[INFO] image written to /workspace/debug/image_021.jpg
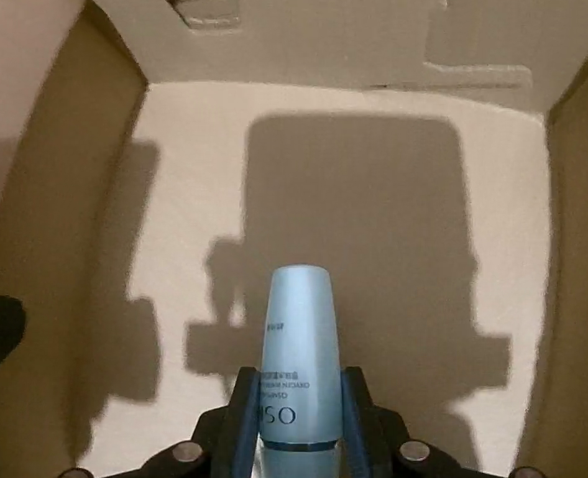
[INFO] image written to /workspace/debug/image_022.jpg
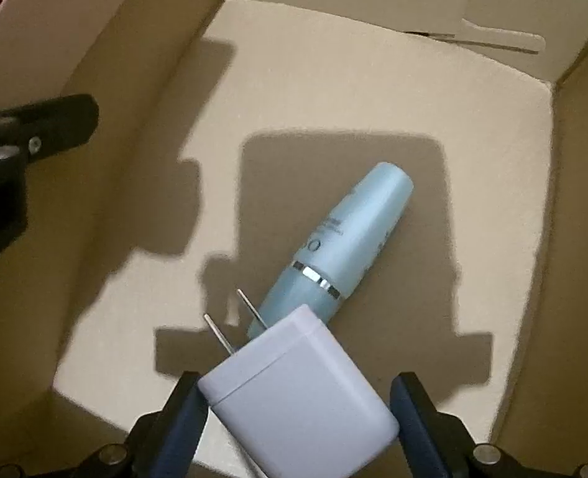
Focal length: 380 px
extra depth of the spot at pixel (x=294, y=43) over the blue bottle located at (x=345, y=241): 0.054 m
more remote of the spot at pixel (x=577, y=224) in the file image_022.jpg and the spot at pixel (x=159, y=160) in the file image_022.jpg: the spot at pixel (x=159, y=160) in the file image_022.jpg
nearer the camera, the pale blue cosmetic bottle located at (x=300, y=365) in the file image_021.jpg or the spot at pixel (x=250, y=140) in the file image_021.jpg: the pale blue cosmetic bottle located at (x=300, y=365) in the file image_021.jpg
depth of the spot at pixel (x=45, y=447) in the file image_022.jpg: 0.146 m
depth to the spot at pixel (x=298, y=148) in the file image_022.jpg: 0.174 m
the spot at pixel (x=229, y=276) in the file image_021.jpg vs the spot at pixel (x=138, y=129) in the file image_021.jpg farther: the spot at pixel (x=138, y=129) in the file image_021.jpg
